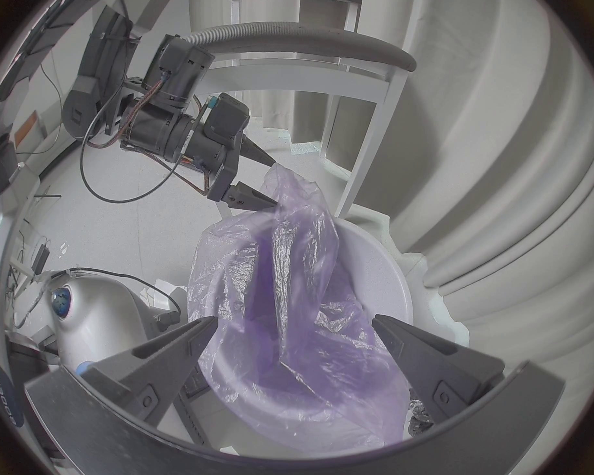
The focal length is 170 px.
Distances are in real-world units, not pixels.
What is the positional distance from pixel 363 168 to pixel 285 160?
0.433 metres

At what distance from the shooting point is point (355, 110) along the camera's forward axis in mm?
444

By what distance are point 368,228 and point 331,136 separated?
38.6 centimetres

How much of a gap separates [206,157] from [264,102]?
77.2cm

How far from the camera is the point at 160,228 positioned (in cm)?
45.8

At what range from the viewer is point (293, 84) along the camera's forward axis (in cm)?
18.7

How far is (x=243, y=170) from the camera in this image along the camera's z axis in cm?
62.4

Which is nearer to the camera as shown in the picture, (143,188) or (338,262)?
(338,262)

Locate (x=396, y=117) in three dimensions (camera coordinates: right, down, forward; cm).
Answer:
(22.1, -26.3, 28.5)

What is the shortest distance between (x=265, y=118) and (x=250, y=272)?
2.845ft

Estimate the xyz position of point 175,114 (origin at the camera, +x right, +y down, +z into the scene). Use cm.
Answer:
(-13.1, -13.3, 13.0)

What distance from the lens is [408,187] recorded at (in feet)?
1.348

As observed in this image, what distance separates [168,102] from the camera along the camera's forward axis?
0.118 m

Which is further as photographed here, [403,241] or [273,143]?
[273,143]

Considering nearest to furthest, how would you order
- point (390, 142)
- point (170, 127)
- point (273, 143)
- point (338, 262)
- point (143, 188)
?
point (170, 127) → point (338, 262) → point (390, 142) → point (143, 188) → point (273, 143)

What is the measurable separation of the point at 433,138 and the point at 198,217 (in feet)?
2.264

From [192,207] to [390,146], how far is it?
626 mm

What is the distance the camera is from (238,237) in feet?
0.579

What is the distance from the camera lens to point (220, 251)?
17.0 centimetres

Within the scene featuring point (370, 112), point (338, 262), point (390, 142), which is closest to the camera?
point (338, 262)

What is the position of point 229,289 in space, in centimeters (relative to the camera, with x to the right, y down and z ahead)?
(-6.8, 5.3, 15.8)

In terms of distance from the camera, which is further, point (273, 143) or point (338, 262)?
point (273, 143)

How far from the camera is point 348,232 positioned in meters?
0.211
